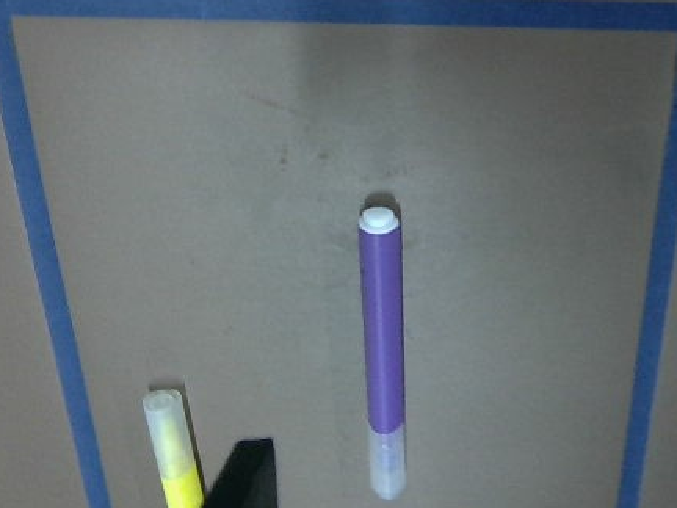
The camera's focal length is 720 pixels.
<question>What does the arm have to do, in the gripper's frame, to bring its fingertips to the purple pen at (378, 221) in m? Return JSON. Count right and up and forward as positive.</question>
<answer>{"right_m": -0.03, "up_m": 0.03, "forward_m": 0.11}</answer>
